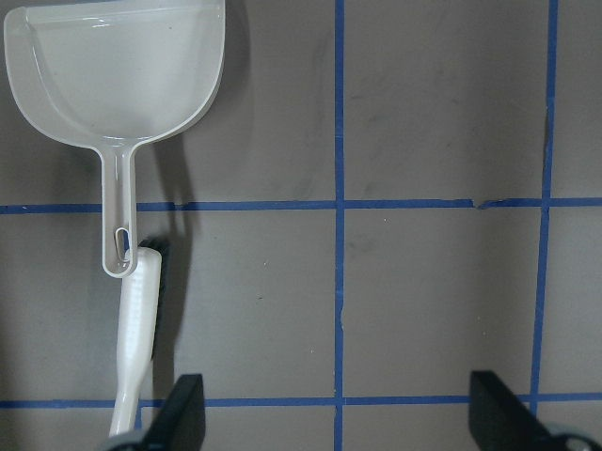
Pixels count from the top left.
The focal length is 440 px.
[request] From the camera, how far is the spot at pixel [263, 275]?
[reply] about 50.7 cm
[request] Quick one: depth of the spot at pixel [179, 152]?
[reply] about 49.2 cm
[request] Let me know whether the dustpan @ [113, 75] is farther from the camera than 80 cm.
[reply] no
